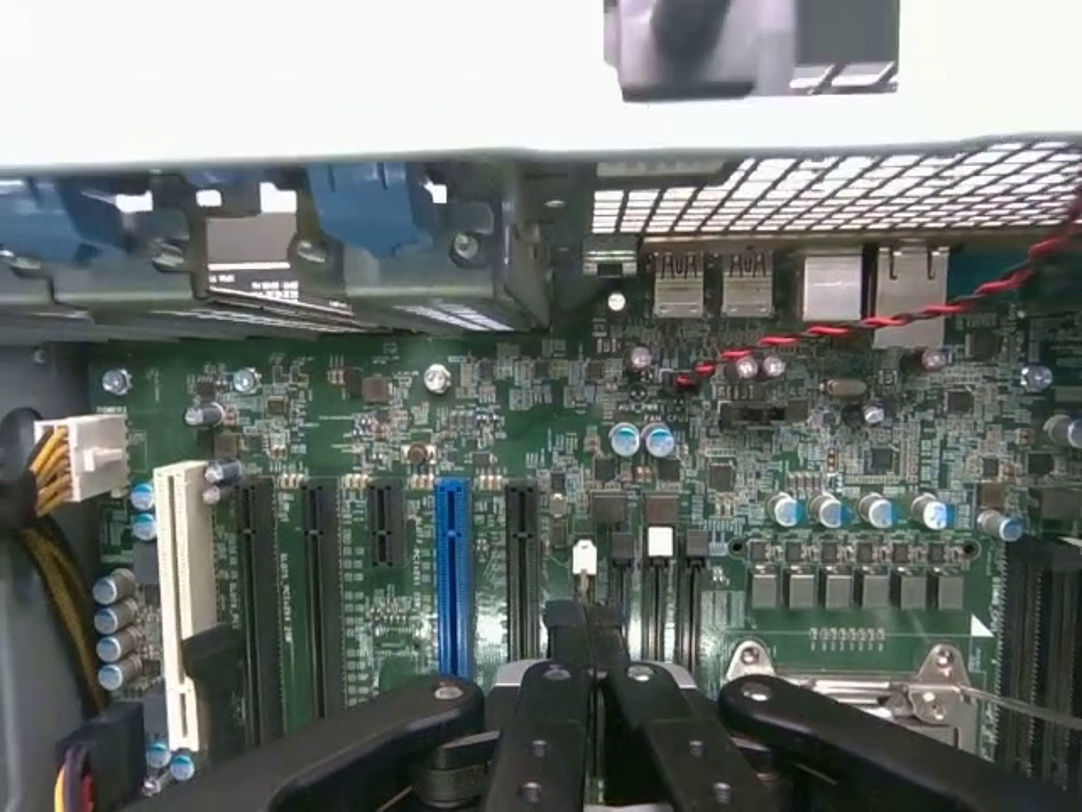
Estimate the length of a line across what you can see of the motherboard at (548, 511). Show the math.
Actual size ≈ 27.4 cm
Edges: (105, 504), (1017, 519)
Size in pixels = √((1017 - 105)² + (519 - 504)²) = 912 px
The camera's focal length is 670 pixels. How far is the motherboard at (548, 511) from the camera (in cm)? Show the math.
Depth = focal length × actual size / size in pixels = 670 × 27.4 / 912 = 20.1 cm
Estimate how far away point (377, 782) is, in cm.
8.8
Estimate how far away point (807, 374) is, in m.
0.193
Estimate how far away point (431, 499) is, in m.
0.203
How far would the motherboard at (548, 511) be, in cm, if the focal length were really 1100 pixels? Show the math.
Depth = focal length × actual size / size in pixels = 1100 × 27.4 / 912 = 33.0 cm
